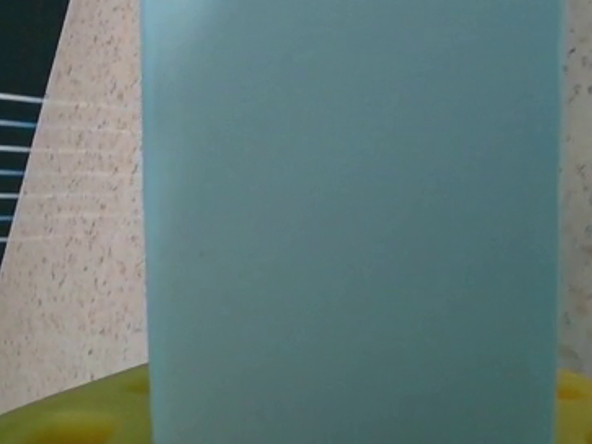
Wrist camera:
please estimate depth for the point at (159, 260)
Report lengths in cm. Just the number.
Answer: 6
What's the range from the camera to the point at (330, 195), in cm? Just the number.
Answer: 6
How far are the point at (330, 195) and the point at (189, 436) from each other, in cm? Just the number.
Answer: 3
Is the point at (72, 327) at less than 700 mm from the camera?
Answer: yes
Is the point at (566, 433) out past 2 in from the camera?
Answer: yes
